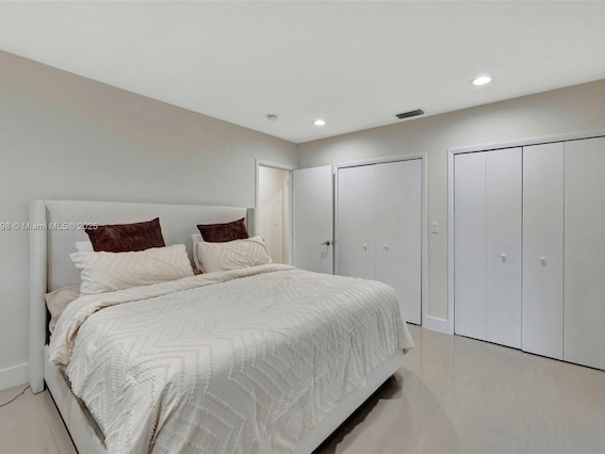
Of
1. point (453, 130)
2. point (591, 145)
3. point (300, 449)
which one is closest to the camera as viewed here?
point (300, 449)

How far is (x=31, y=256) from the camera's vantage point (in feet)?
7.13

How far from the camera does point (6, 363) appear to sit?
2.15m

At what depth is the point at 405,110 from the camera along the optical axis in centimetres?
319

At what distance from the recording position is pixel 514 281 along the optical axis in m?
2.87

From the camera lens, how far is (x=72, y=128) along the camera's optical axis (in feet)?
7.95

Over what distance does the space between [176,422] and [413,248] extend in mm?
3045

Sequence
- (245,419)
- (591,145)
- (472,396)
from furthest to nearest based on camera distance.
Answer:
(591,145) → (472,396) → (245,419)

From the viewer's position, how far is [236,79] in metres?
2.50

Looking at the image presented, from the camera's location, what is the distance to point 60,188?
237 cm

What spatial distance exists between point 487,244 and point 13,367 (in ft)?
13.4

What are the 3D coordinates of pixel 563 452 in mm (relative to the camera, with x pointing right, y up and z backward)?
(1367, -1178, -1584)

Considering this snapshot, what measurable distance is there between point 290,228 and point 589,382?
353 cm

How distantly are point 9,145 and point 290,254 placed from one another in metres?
3.29

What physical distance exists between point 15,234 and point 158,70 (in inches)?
62.6

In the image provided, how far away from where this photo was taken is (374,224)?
381 centimetres

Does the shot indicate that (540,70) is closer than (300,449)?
No

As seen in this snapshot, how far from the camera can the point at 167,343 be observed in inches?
48.2

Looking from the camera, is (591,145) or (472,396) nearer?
(472,396)

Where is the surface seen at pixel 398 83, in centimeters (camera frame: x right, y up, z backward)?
(81, 121, -256)

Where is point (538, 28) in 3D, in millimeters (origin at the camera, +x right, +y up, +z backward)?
(1412, 1189, -1813)

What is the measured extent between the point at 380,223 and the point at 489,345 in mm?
1678

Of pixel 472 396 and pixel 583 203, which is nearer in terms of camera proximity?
pixel 472 396
